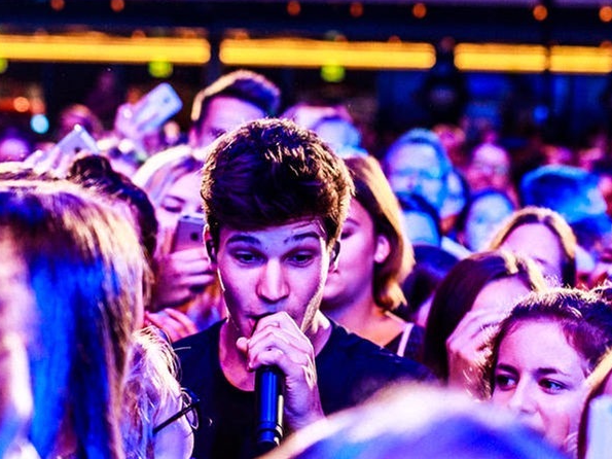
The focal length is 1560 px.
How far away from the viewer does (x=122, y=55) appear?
18632 millimetres

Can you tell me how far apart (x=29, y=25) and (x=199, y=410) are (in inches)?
621

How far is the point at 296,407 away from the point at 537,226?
6.21 feet

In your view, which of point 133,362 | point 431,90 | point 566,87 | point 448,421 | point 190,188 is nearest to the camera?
point 448,421

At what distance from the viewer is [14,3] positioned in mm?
17919

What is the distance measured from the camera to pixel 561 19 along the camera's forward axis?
1764 centimetres

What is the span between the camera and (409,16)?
59.0 ft

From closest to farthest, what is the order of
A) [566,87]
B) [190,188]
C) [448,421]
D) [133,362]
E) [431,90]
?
[448,421], [133,362], [190,188], [431,90], [566,87]

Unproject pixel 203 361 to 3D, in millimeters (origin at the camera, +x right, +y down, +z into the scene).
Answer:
(-203, 261, 3064)

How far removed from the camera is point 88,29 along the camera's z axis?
18312mm

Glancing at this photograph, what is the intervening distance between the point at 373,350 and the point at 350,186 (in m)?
0.32

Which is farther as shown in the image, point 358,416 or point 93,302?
point 93,302

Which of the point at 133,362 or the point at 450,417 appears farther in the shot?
the point at 133,362

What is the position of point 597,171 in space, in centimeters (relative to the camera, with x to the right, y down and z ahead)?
(199, -39, 1073)

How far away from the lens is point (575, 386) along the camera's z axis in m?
2.68

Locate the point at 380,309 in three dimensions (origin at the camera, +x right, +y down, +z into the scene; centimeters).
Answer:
(19, 21, 406)

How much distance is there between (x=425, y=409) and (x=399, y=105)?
17.1m

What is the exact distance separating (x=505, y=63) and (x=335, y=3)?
211 cm

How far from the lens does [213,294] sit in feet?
14.9

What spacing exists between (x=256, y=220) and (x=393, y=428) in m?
1.71

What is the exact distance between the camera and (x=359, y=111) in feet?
59.3

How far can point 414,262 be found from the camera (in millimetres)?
4729

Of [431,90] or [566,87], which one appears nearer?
[431,90]
